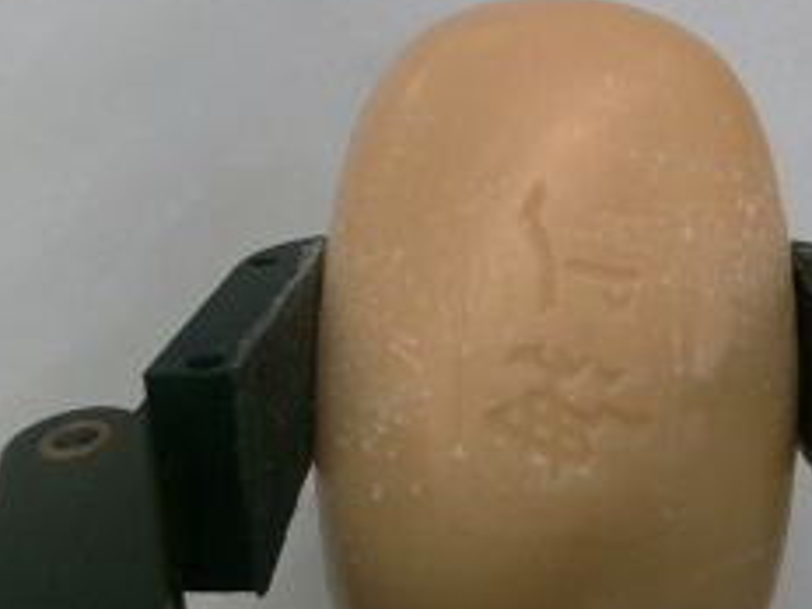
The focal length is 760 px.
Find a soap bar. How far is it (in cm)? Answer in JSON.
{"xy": [558, 351], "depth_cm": 8.2}
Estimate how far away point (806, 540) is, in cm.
14.5
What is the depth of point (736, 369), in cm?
8.7
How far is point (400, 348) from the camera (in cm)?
8.5
